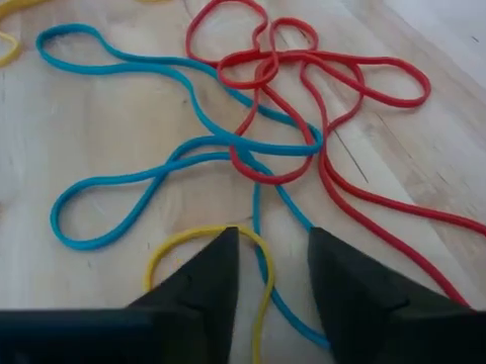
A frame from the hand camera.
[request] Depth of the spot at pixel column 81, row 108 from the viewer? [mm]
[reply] I'd estimate 141mm.
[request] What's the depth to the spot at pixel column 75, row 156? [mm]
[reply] Close to 127mm.
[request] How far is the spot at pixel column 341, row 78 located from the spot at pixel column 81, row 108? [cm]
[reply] Around 11.8cm, point to point.
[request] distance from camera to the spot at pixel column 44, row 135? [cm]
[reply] Its depth is about 13.2cm.
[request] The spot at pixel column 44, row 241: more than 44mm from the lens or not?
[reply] yes
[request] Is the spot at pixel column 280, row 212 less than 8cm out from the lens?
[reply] no
